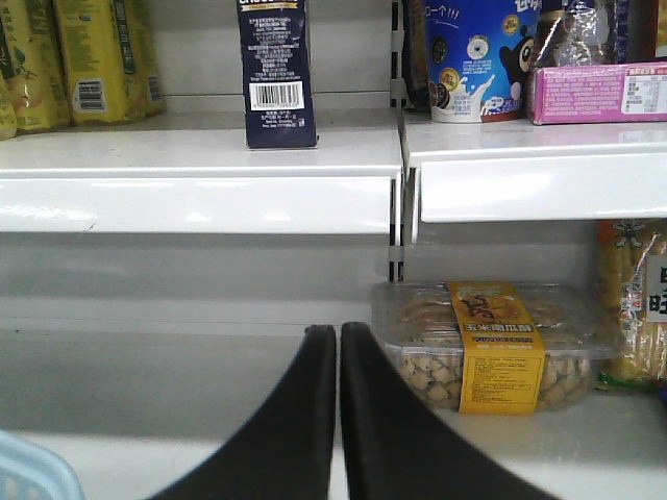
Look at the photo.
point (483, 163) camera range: 23.7 cm
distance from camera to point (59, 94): 46.5 cm
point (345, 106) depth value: 58.3 cm
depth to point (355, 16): 55.2 cm
